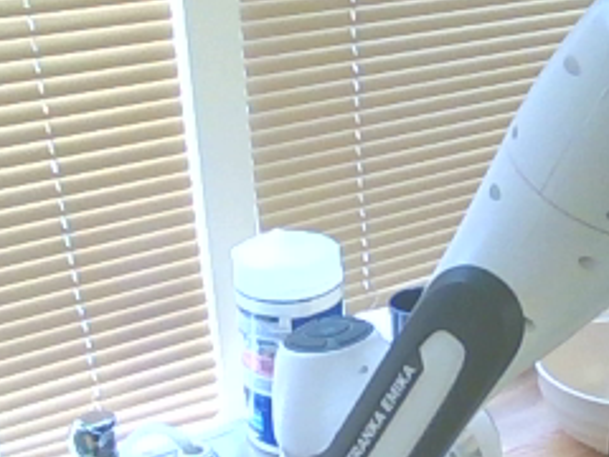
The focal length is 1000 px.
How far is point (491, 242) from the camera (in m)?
0.54
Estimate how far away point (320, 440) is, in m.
0.73
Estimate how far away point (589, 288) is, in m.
0.53
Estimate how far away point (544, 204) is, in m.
0.52
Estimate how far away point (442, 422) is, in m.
0.56
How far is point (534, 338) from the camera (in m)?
0.54
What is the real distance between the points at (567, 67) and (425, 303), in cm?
14.5
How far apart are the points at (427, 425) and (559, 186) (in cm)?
15.3
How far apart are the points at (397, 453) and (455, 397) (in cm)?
5.6
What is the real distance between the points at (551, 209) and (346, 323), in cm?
25.7
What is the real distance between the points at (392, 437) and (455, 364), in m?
0.07
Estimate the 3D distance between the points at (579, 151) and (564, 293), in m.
0.08
